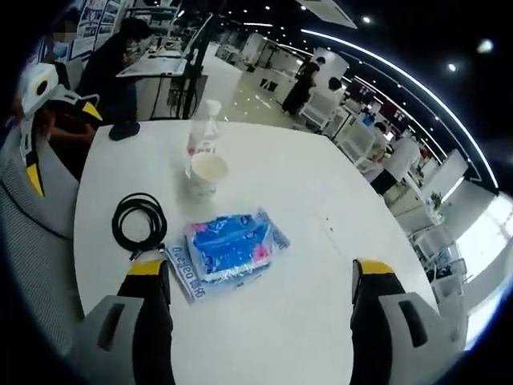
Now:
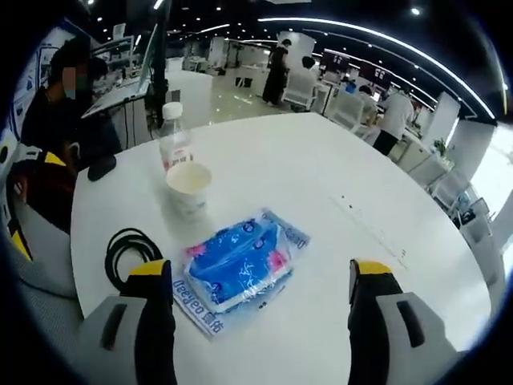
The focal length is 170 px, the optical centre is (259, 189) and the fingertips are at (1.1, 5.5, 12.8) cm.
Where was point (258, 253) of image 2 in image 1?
[247, 242]
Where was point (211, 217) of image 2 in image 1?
[215, 203]
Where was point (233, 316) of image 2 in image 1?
[215, 287]
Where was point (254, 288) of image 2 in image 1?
[236, 269]
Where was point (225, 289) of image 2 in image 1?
[214, 263]
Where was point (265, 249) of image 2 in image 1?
[253, 241]
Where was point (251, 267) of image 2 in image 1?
[239, 252]
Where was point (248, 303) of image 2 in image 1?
[229, 280]
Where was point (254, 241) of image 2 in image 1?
[246, 233]
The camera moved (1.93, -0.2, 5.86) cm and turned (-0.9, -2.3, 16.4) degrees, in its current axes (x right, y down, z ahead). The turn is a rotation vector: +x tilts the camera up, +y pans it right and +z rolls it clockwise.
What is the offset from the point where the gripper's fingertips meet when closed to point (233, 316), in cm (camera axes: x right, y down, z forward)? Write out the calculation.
Same point in image 1: (215, 287)
Lens distortion: too large to triangulate
Depth by eye: about 17.0 cm
Right of the camera: about -3.3 cm
Down from the camera: about 16.2 cm
Offset = (right, down, depth) - fingertips = (-3.3, 16.2, 17.0) - (1.1, 5.5, 12.8) = (-4.4, 10.7, 4.2) cm
Between the fingers? no
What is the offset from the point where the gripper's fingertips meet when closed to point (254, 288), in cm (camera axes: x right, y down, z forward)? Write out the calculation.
Same point in image 1: (236, 269)
Lens distortion: too large to triangulate
Depth by eye: about 19.3 cm
Right of the camera: about -0.7 cm
Down from the camera: about 12.8 cm
Offset = (right, down, depth) - fingertips = (-0.7, 12.8, 19.3) - (1.1, 5.5, 12.8) = (-1.8, 7.3, 6.5) cm
Between the fingers? no
